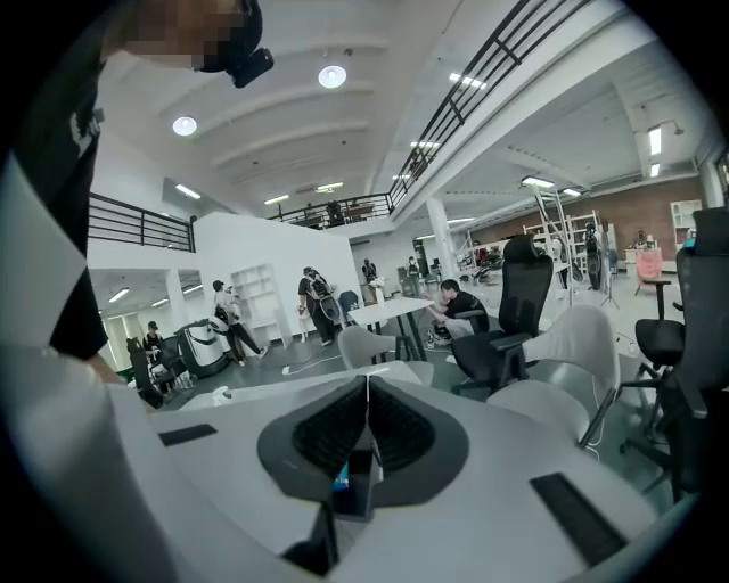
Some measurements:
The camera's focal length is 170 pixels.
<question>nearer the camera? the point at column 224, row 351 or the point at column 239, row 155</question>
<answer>the point at column 224, row 351</answer>
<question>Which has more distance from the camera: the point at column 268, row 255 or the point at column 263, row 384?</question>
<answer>the point at column 268, row 255</answer>
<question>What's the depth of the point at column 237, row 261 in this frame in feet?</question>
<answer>roughly 11.5 ft</answer>
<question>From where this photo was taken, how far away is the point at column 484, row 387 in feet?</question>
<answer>roughly 3.8 ft</answer>
